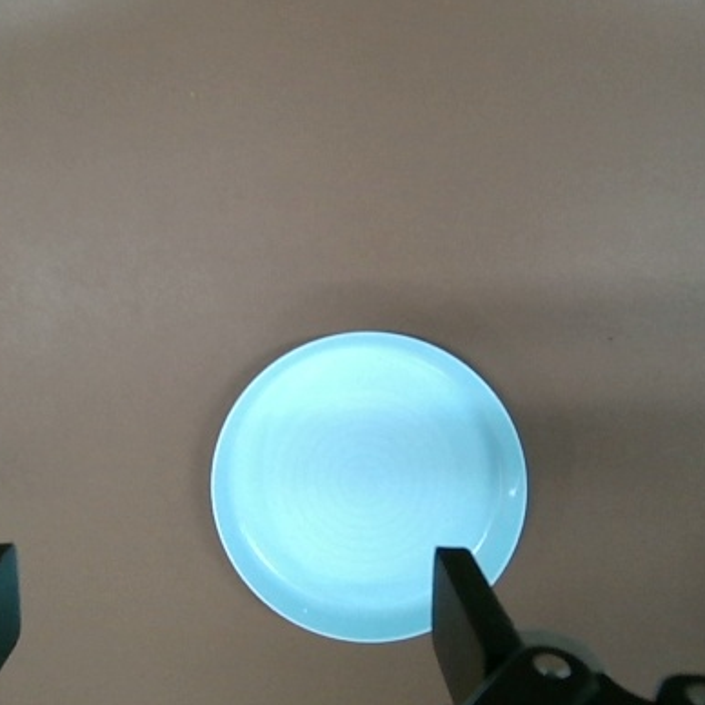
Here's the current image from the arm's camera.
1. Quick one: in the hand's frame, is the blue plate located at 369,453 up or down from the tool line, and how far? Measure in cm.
4 cm down
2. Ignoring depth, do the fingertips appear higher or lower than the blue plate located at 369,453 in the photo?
lower
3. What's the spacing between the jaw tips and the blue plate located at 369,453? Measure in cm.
28 cm
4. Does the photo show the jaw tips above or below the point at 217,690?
above
